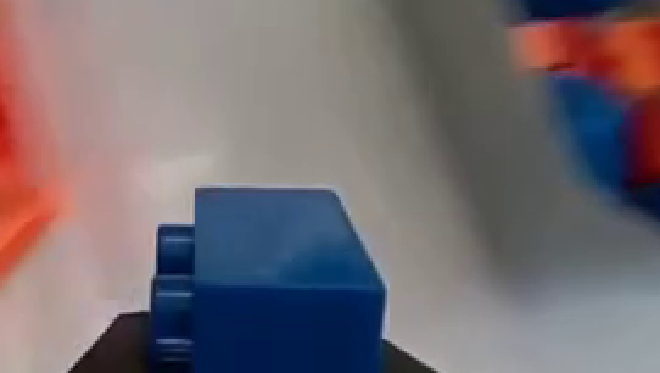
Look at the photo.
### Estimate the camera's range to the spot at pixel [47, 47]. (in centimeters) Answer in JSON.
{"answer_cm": 29}

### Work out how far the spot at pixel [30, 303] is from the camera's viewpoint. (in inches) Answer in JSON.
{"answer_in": 10}

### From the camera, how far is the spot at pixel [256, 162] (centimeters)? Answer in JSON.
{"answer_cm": 32}

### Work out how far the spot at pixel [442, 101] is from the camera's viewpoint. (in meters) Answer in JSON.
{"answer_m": 0.37}

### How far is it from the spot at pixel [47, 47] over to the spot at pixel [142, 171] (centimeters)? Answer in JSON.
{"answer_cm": 6}

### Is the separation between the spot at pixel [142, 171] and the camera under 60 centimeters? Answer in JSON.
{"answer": true}

